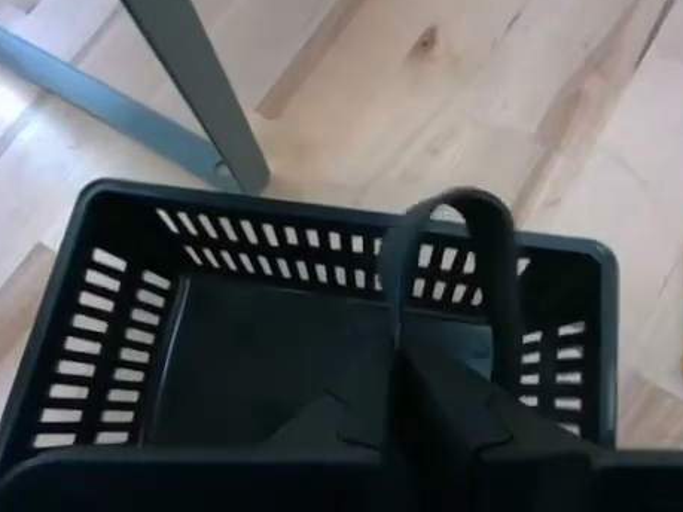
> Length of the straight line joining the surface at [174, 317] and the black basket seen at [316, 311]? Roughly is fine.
~0.05 metres
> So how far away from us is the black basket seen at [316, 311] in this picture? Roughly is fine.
~0.18 metres
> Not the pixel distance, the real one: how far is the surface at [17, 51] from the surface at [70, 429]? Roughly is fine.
~0.19 metres
